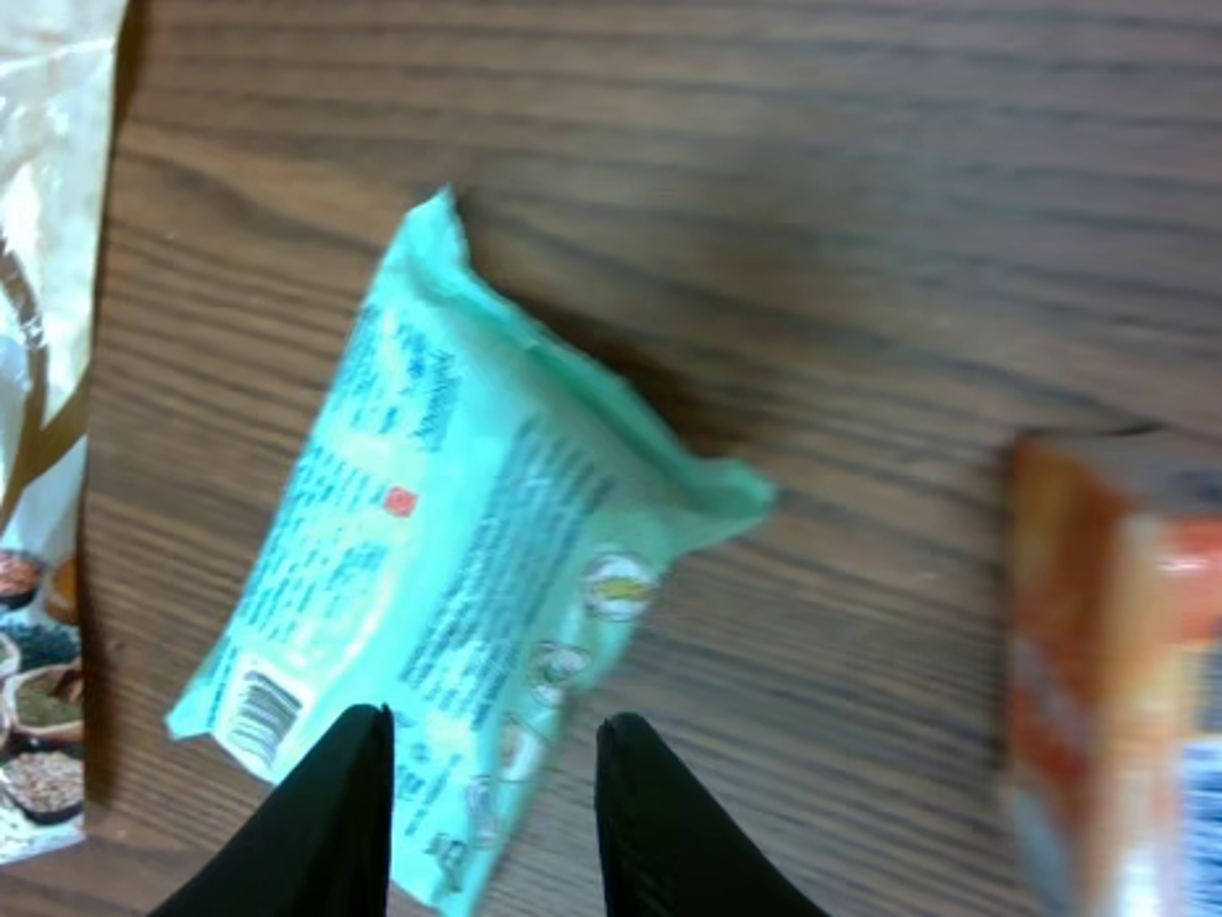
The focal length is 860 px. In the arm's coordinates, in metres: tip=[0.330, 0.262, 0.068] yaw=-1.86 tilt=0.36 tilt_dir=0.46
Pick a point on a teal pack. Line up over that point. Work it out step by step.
Teal pack: at (500, 497)
Where the gripper would land: (567, 621)
Offset right in the picture ~ -0.013 m
Offset up in the picture ~ 0.018 m
Picture right, in the arm's axes = (cos(yaw), sin(yaw)) = (cos(-1.86), sin(-1.86)) = (-0.285, -0.958)
Picture up, in the arm's axes = (-sin(yaw), cos(yaw)) = (0.958, -0.285)
Move = offset right * picture right + offset up * picture up = -0.013 * (-0.285, -0.958) + 0.018 * (0.958, -0.285) = (0.021, 0.007) m
Goal = tip + move = (0.330, 0.262) + (0.021, 0.007) = (0.351, 0.269) m
Distance to move = sqrt(0.021**2 + 0.007**2) = 0.022 m
Lined up to begin with (within 0.02 m)? 0.022 >= 0.02, so no
